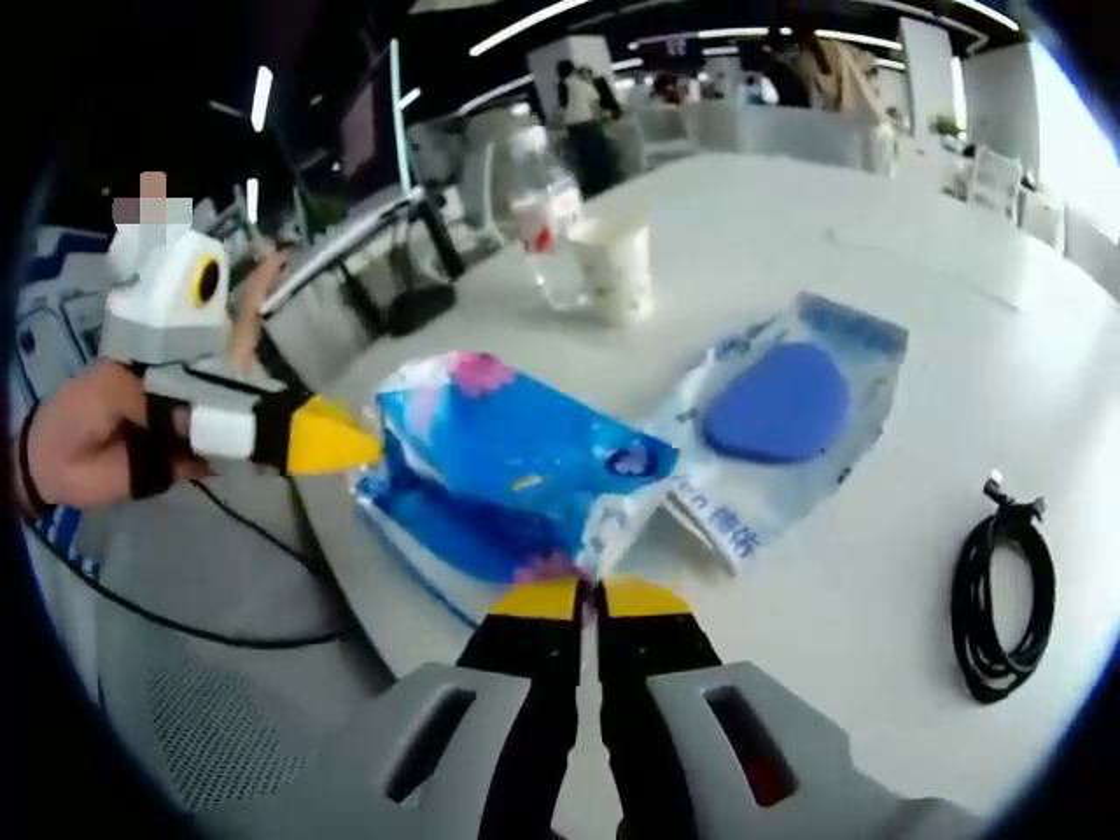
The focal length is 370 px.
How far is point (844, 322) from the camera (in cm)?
21.0
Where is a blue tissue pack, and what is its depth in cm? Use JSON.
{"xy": [503, 482], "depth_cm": 14.9}
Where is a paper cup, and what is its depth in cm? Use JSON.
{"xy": [613, 245], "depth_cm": 24.6}
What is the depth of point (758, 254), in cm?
34.1
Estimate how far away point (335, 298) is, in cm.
134.5
